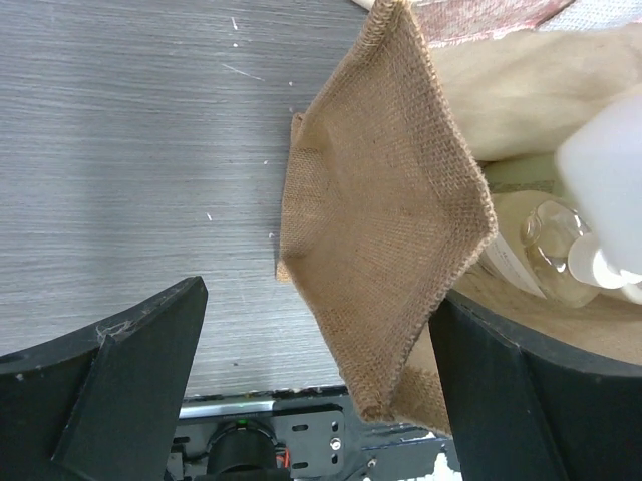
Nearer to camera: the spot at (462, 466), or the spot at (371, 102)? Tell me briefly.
Should be the spot at (462, 466).
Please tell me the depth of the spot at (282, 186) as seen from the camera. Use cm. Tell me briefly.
Around 36 cm.
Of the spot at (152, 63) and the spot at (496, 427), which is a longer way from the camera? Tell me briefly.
The spot at (152, 63) is further.
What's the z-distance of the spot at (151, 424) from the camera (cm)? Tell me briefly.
10 cm, roughly.
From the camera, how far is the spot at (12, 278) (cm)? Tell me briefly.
Roughly 32 cm.
